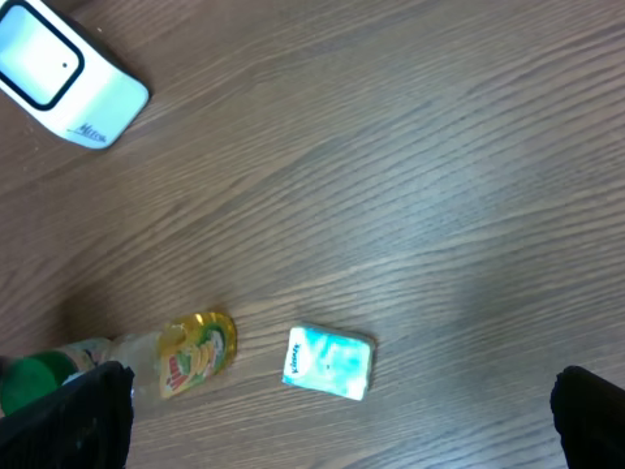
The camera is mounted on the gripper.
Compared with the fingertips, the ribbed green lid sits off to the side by 27.7 cm to the left.
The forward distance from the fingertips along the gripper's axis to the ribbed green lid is 20.7 cm.
